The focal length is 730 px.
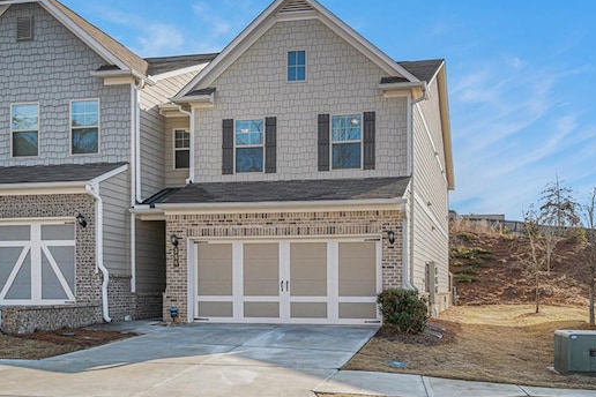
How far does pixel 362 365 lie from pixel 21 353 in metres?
6.17

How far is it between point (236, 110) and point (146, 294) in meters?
5.69

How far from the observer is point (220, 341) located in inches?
581

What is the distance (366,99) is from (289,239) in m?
4.16

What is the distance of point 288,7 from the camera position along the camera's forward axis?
19196 millimetres

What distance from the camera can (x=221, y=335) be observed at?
15.7 m

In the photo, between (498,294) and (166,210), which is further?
(498,294)

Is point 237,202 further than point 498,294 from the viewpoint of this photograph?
No

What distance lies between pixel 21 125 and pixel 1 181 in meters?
2.31

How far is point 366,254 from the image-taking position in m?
17.4

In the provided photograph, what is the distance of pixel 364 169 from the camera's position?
18.6 m

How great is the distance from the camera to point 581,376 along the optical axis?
1240 cm

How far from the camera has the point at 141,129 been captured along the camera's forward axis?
20027mm

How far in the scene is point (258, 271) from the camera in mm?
18070

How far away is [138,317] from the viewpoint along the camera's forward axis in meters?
19.5

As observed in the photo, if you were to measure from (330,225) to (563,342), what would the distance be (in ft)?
20.8

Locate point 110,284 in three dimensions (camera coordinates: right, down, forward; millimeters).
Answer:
(-4791, 2197, 18398)

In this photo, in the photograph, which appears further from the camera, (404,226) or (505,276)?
(505,276)

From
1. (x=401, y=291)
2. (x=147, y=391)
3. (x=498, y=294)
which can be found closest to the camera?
(x=147, y=391)

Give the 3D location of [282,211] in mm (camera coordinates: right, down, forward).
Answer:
(-379, 322, 17621)

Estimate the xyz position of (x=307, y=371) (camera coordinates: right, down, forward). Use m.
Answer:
(0.15, 2.73, 11.49)

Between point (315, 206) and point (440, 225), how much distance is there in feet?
39.6

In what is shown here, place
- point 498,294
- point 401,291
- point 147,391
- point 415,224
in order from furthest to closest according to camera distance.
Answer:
point 498,294 > point 415,224 > point 401,291 > point 147,391
